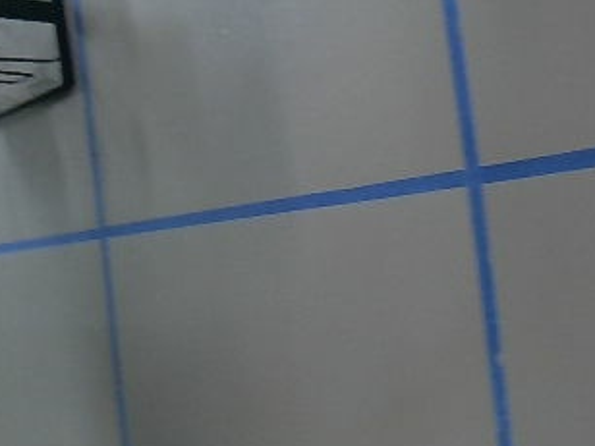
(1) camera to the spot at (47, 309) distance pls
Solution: 879 millimeters.
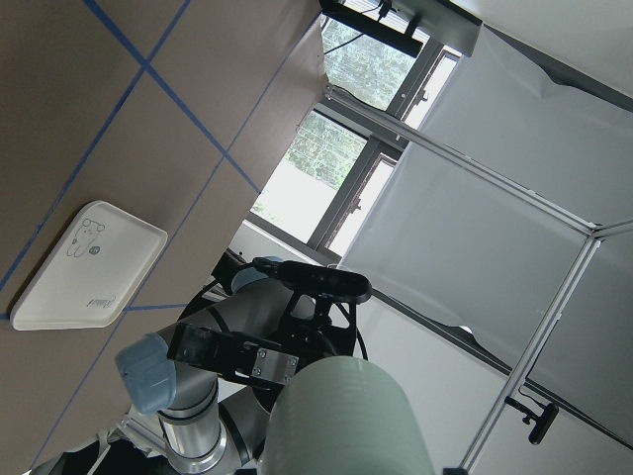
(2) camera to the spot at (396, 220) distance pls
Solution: 2651 millimeters.
